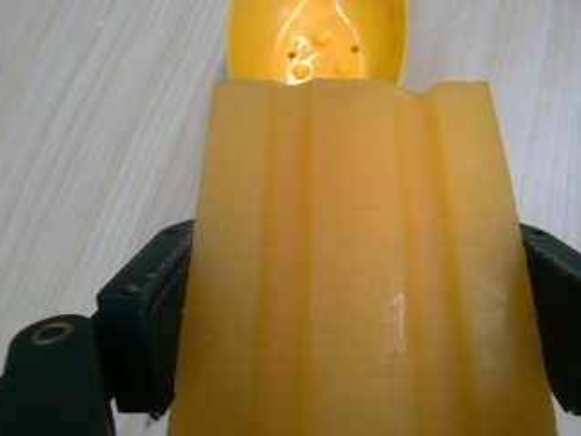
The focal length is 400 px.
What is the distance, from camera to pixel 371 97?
8.8cm

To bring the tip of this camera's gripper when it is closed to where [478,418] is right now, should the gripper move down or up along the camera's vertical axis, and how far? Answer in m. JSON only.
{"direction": "down", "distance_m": 0.028}

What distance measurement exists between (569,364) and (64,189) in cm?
24.5

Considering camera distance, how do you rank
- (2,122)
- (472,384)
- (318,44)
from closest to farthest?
(472,384) < (318,44) < (2,122)

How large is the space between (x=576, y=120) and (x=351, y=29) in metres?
0.13

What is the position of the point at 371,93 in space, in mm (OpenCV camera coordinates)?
(18, -28, 88)

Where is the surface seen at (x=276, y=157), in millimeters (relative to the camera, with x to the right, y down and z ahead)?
(-3, -13, 86)

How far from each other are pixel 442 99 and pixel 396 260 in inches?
1.55

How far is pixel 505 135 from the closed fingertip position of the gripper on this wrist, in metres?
0.14

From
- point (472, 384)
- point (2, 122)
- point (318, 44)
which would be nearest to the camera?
point (472, 384)

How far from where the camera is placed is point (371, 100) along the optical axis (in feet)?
0.29

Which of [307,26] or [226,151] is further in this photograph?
[307,26]

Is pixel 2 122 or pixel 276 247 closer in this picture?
pixel 276 247

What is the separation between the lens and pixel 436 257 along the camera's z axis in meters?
0.08

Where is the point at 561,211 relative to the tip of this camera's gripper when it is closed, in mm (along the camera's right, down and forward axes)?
(117, -11, 73)

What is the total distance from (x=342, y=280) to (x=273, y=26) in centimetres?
17.2

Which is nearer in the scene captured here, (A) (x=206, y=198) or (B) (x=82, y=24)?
(A) (x=206, y=198)

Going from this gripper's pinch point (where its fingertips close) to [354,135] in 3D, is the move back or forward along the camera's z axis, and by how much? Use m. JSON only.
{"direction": "back", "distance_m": 0.028}

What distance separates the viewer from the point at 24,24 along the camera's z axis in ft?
0.87

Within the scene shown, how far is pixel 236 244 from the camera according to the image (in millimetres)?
80

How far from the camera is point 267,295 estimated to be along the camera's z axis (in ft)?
0.25

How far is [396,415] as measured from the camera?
0.07m

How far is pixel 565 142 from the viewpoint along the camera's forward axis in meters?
0.19

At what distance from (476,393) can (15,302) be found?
23.5 cm

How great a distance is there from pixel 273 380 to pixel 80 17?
0.28 metres

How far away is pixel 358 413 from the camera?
0.223 ft

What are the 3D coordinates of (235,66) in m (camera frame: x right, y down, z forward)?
(-0.027, -0.076, 0.198)
